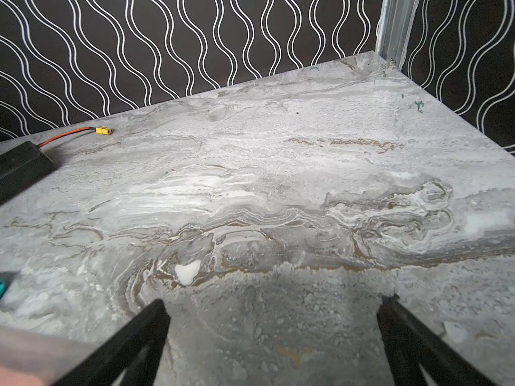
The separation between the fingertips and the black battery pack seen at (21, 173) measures 0.368m.
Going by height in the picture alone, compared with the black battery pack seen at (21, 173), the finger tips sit lower.
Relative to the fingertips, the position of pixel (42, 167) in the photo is higher.
